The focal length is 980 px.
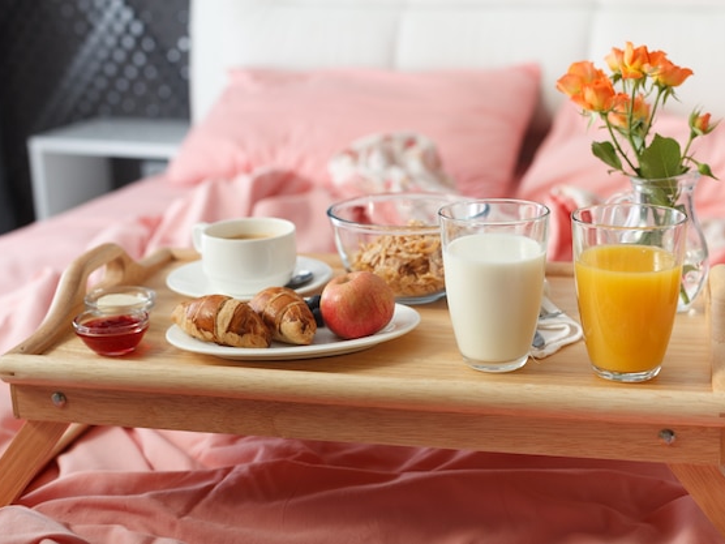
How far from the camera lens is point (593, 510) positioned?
1.13m

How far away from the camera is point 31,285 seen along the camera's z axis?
1.72 meters

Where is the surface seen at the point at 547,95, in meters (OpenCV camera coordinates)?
(0.49, -0.47, 2.59)

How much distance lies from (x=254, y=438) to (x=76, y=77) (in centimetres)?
239

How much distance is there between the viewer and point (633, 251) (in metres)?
1.02

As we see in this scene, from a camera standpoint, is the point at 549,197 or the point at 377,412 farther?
the point at 549,197

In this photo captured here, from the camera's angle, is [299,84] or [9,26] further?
[9,26]

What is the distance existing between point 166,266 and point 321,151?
0.87m

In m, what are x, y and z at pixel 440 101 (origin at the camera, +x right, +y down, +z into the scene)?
(0.19, -0.42, 2.41)

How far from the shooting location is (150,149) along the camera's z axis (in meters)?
2.95

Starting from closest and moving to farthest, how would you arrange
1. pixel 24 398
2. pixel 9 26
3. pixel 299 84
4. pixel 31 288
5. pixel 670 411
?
pixel 670 411 < pixel 24 398 < pixel 31 288 < pixel 299 84 < pixel 9 26

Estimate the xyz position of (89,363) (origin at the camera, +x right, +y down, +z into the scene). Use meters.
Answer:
(-0.30, 0.10, 1.09)

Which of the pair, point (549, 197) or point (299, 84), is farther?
point (299, 84)

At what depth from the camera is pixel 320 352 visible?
1.08 meters

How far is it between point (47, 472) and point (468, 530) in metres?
0.57

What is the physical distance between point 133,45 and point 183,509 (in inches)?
95.7

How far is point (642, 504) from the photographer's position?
117 centimetres

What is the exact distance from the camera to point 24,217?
3606 millimetres

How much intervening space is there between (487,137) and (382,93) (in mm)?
298

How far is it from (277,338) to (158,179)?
5.76 ft

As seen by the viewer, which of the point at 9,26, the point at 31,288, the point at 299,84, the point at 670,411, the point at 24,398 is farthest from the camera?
the point at 9,26

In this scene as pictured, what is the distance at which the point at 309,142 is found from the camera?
2.36 meters

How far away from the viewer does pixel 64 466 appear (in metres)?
1.29
